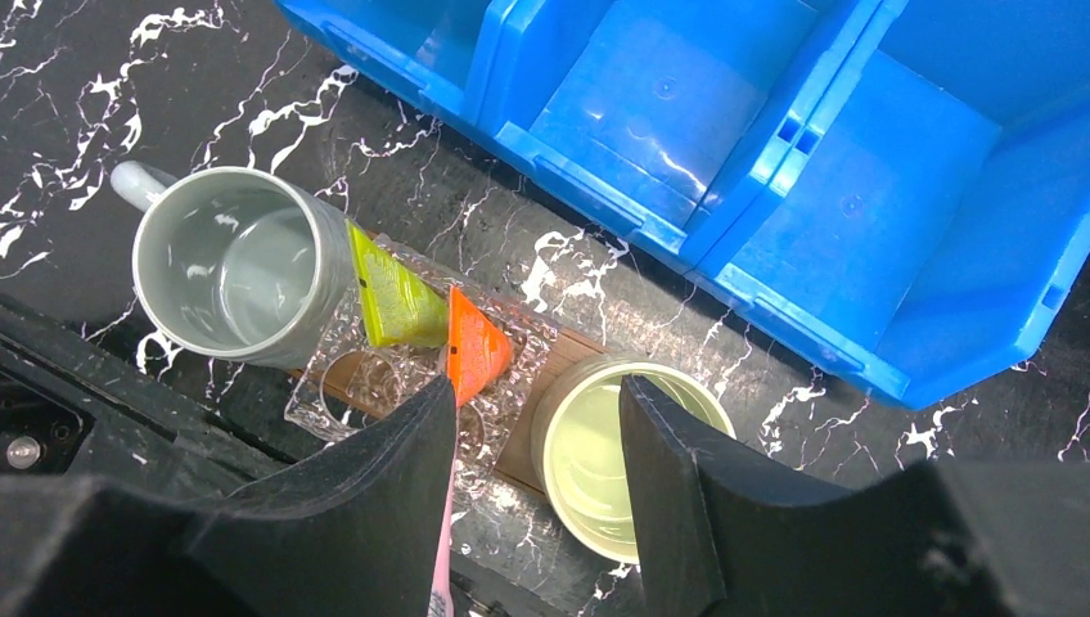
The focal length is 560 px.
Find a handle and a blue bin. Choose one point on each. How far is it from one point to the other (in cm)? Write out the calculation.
Handle: pixel (138, 180), depth ~ 26.9 cm
Blue bin: pixel (899, 257), depth ~ 37.9 cm
Gap in the image plane ~ 44.2 cm
Depth gap = 37.9 - 26.9 = 11.0 cm
Distance = sqrt(gap in the image plane**2 + depth gap**2) = sqrt(44.2**2 + 11.0**2) = 45.5 cm
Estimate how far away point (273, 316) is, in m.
0.336
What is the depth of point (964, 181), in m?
0.385
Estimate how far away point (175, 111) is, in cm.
38.2
